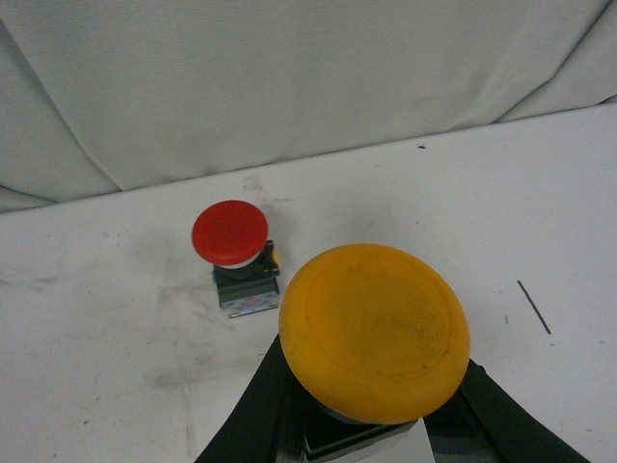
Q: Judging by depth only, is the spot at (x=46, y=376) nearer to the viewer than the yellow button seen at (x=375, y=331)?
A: no
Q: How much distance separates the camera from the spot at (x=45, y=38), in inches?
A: about 6.9 inches
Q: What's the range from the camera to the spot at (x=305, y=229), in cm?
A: about 28.0 centimetres
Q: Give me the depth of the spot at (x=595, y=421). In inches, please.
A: about 8.3 inches
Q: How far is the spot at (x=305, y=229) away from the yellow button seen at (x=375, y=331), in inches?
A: about 8.4 inches
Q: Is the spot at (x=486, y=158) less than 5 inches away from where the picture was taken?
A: no
